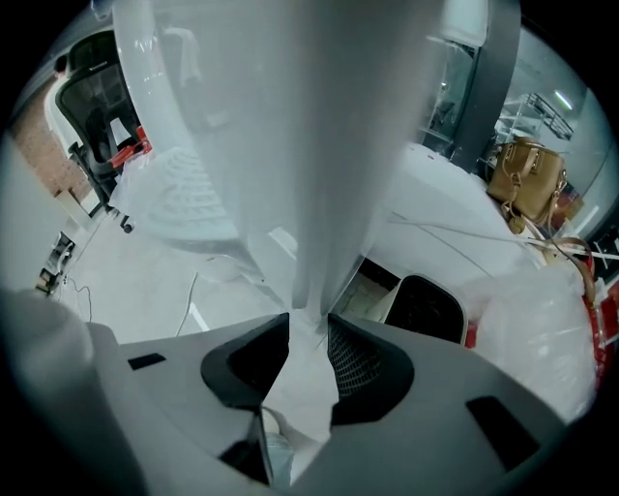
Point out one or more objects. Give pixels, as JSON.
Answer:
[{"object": "brown handbag", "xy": [532, 179]}]

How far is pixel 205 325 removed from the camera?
1.319ft

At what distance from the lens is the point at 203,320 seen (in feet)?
1.346

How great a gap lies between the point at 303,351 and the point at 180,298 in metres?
0.506

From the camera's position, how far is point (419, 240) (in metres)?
0.296

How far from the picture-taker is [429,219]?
0.840 feet

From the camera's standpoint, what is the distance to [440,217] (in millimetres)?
237

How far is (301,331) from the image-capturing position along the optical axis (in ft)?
1.287

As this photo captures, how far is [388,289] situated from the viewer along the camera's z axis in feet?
1.510

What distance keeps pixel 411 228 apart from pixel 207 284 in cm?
68.4

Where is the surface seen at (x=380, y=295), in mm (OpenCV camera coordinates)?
(248, 177, 455)

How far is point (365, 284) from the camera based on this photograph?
0.484m

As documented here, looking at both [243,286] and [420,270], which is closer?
[420,270]

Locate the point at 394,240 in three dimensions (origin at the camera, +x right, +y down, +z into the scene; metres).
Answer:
(0.225, -0.009, 0.350)

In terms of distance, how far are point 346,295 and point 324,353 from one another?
193 mm

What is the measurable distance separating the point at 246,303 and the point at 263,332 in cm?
44.3
